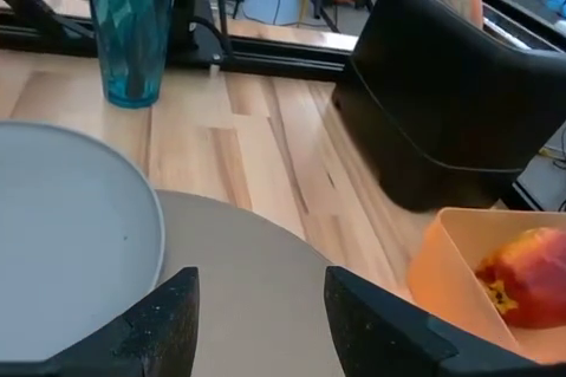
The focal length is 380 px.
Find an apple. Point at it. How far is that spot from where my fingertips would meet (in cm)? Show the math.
Where the fingertips would meet: at (266, 280), depth ≈ 10.9 cm
Apple: at (544, 275), depth ≈ 25.7 cm
Ahead = object depth - fingertip depth = 25.7 - 10.9 = 14.8 cm
Right of the fingertips ≈ 20.3 cm
Down from the fingertips ≈ 2.2 cm
Distance = √(ahead² + right² + down²) = √(14.8² + 20.3² + 2.2²) = 25.2 cm
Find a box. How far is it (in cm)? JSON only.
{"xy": [467, 232], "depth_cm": 31.3}
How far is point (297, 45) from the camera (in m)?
0.57
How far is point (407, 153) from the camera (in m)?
0.37
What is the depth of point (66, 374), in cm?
3.5
